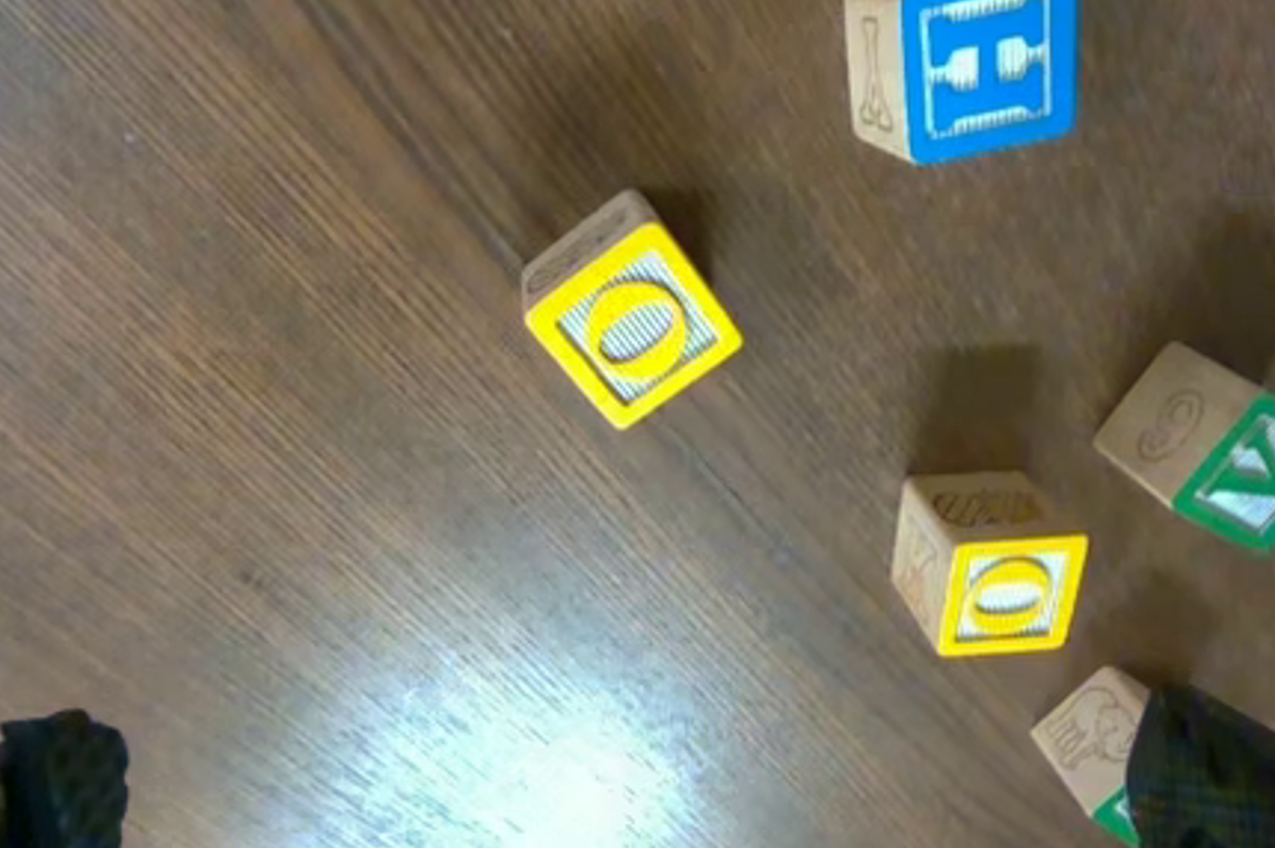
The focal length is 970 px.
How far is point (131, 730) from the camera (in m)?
0.246
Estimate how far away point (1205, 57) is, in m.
0.196
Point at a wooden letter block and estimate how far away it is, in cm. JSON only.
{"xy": [988, 552], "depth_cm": 20.5}
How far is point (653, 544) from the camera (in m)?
0.234
